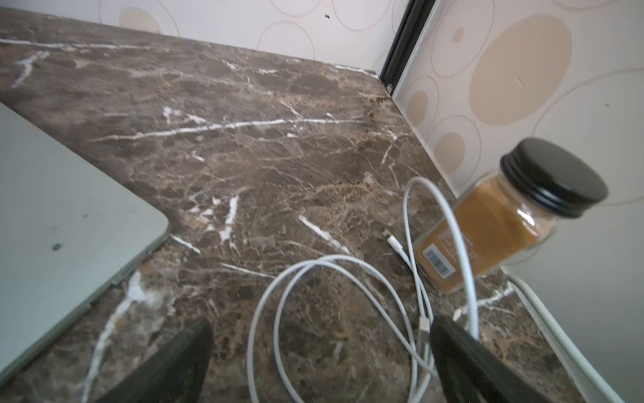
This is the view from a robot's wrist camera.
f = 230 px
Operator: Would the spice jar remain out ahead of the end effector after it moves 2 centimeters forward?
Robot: Yep.
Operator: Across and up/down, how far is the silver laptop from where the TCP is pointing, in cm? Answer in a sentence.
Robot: That's 14 centimeters to the left and 1 centimeter up.
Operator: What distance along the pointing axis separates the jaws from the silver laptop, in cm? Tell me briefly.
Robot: Close to 5 centimeters.
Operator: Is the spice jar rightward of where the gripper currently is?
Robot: Yep.
